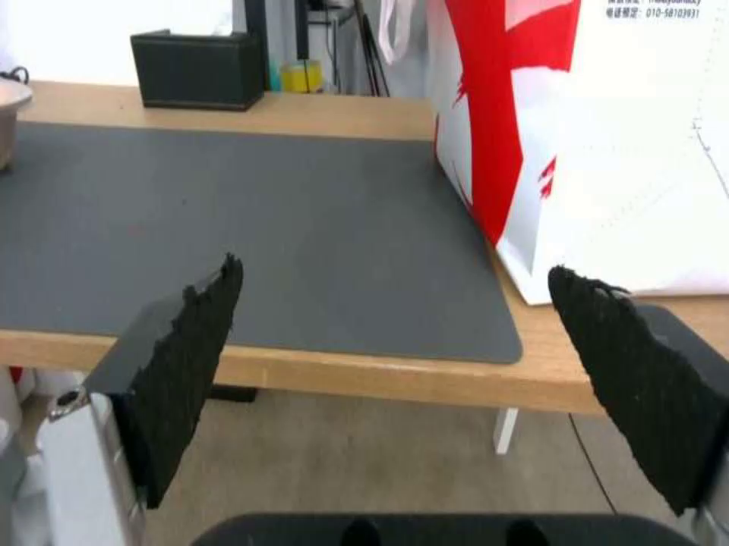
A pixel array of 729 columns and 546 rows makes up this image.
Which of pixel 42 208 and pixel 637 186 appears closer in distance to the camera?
pixel 637 186

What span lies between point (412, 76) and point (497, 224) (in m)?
2.919

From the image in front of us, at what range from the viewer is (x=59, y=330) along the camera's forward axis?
0.936 ft

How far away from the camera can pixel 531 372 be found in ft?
0.902

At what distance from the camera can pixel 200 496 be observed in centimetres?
103.7

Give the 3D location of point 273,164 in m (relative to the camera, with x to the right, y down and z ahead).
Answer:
(-0.131, -0.114, 0.518)

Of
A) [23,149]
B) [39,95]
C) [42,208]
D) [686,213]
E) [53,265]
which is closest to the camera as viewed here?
[686,213]

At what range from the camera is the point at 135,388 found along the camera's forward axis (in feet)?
0.232

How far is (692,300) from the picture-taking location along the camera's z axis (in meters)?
0.326

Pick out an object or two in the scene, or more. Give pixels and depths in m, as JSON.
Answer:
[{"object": "red-and-white takeout bag", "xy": [608, 113], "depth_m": 0.255}]

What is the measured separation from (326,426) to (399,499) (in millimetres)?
297

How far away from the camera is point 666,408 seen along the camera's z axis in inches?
3.25

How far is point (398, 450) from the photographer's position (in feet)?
3.806

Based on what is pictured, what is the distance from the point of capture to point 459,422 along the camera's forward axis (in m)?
1.244

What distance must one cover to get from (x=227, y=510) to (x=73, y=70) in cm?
90.9

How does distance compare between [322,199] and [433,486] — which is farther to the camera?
[433,486]

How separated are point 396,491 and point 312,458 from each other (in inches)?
10.32

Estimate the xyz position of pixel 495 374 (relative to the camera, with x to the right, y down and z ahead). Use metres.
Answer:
(0.094, 0.056, 0.274)
